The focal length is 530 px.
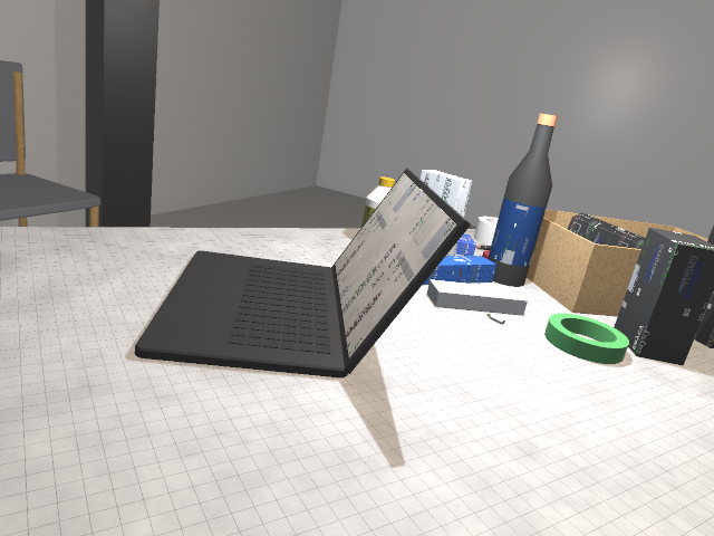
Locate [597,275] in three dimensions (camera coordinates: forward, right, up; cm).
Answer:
(86.0, 39.2, -1.2)

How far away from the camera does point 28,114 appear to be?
2.456 meters

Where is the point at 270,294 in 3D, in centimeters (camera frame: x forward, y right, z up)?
(71.0, -11.6, -3.5)

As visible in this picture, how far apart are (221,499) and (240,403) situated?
0.119 m

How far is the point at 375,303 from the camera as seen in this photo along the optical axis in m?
0.588

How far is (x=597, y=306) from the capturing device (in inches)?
34.72

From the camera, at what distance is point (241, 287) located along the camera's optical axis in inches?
28.16

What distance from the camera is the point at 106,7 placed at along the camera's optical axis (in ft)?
6.255

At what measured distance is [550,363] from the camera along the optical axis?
679 mm

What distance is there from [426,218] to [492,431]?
240 mm

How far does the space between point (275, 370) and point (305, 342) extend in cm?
5.9

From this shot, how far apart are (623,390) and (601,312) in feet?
0.891

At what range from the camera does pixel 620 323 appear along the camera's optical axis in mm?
813

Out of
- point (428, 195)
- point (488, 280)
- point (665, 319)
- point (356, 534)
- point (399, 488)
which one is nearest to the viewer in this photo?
point (356, 534)

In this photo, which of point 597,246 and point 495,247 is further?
point 495,247

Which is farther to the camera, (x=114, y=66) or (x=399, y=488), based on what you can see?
(x=114, y=66)

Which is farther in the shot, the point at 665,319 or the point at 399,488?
the point at 665,319

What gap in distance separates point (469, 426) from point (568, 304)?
1.504ft

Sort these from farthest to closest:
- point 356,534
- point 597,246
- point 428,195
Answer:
point 597,246 > point 428,195 > point 356,534

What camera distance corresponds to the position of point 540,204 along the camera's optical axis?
0.913 metres

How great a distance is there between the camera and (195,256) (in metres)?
0.800

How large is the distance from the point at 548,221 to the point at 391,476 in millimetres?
682

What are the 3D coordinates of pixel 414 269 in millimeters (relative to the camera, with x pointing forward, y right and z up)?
(547, 60, -2)
